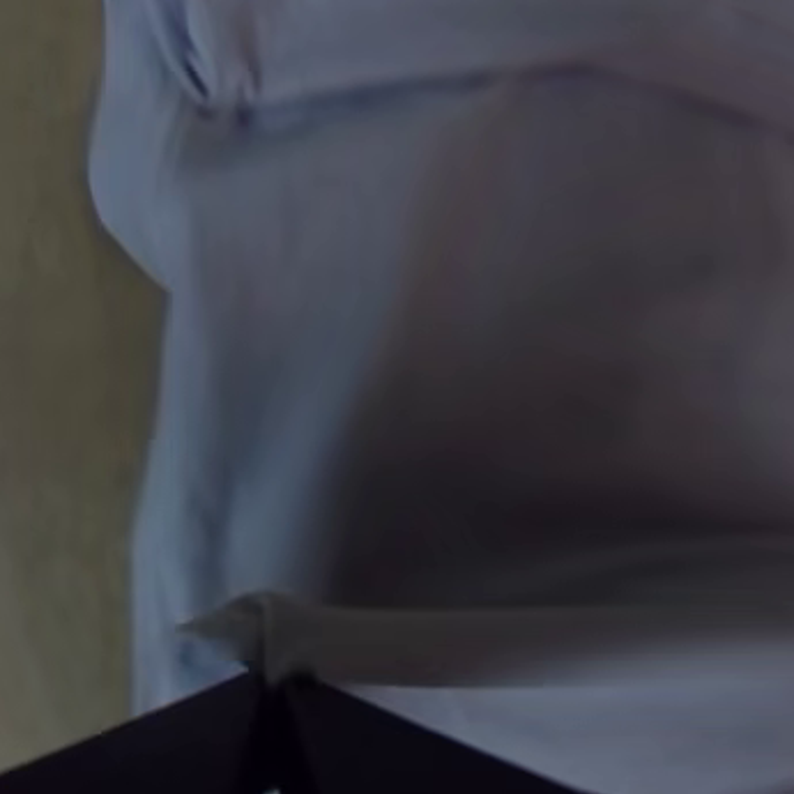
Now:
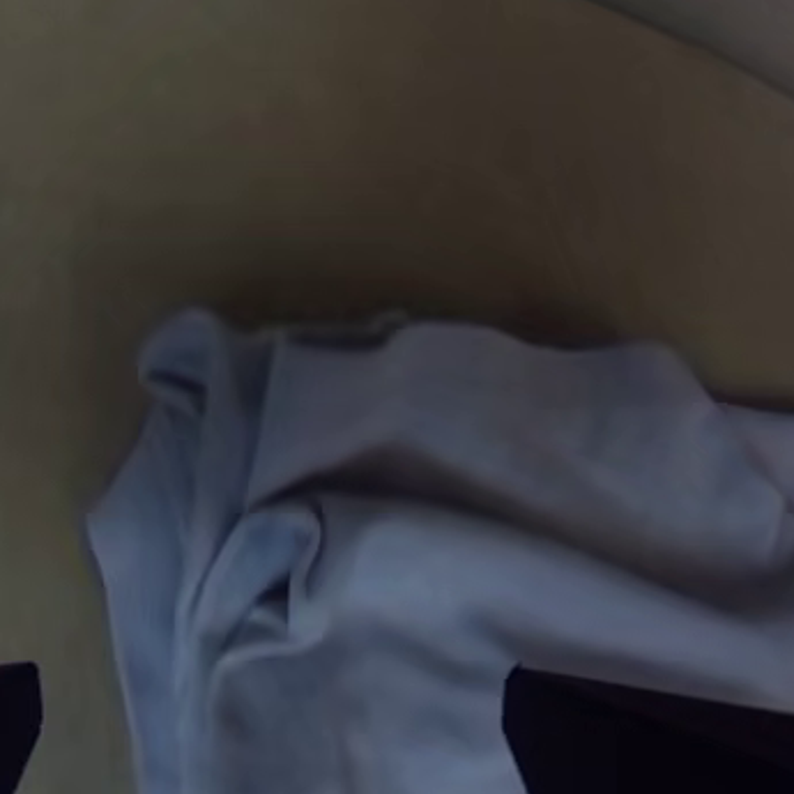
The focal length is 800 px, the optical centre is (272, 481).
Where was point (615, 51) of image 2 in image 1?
out of view
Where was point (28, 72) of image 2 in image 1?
out of view
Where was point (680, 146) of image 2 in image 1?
out of view
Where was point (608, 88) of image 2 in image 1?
out of view
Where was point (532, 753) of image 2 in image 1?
on the gripper
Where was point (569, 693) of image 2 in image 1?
on the gripper
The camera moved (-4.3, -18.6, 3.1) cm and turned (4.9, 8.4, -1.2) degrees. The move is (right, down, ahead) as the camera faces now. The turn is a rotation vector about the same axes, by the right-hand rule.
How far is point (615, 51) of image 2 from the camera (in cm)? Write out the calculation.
In image 1: out of view, so can't triangulate
Depth by eye ~ 29.1 cm
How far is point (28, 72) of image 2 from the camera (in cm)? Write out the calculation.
In image 1: out of view, so can't triangulate
Depth by eye ~ 20.0 cm
